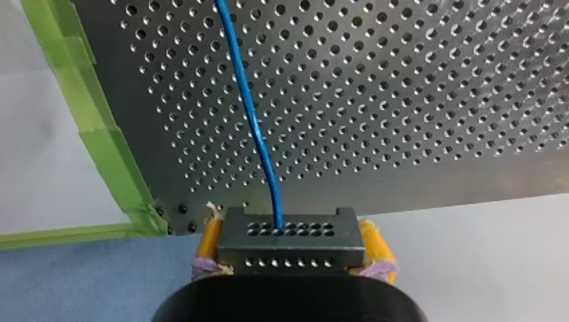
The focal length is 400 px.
the surface at (214,192) depth (from camera): 44.8cm
the surface at (238,101) depth (from camera): 38.0cm
the surface at (369,199) depth (from camera): 44.9cm
the surface at (211,110) depth (from camera): 38.9cm
the surface at (506,246) depth (from camera): 59.4cm
